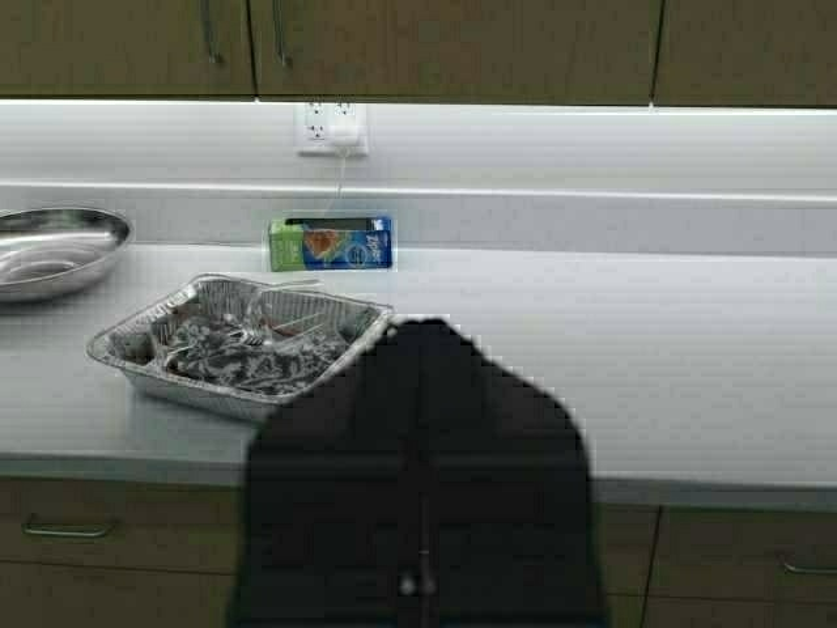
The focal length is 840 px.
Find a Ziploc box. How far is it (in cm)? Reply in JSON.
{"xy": [304, 242], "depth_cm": 118.7}
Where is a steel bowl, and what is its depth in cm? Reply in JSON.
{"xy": [56, 249], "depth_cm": 122.0}
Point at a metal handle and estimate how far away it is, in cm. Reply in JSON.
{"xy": [35, 530], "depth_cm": 87.0}
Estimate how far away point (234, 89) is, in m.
0.89
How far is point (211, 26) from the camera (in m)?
0.85
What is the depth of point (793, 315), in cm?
107.0
